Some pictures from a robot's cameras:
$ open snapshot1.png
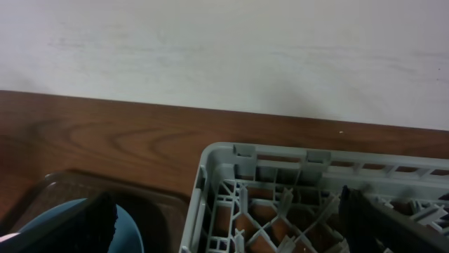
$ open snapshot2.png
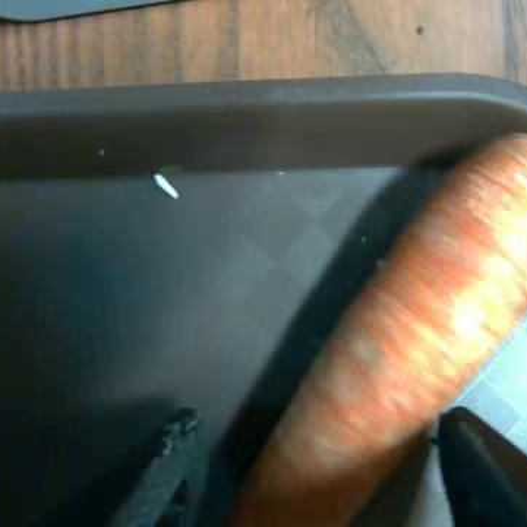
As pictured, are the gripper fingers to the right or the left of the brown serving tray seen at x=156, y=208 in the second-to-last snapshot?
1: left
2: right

2

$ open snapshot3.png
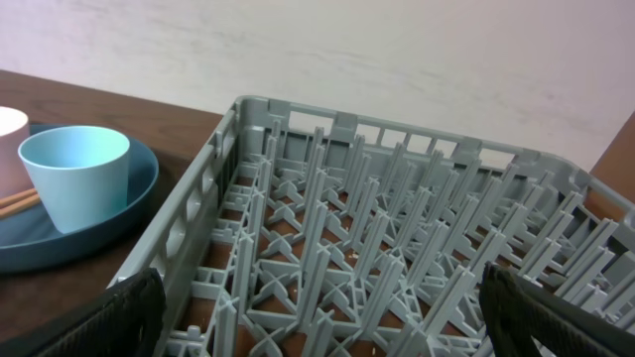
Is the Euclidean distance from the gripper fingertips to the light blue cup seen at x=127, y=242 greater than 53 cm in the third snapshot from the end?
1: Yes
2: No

2

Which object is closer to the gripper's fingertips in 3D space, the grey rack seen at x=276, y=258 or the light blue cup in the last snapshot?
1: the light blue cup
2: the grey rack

2

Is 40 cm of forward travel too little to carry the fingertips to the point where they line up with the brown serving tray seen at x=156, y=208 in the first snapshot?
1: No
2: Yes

1

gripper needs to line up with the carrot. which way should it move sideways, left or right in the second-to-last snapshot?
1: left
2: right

2

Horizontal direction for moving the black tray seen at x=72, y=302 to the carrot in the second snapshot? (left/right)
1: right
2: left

1

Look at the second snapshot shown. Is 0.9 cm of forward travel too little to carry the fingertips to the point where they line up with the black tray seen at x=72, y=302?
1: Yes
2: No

1

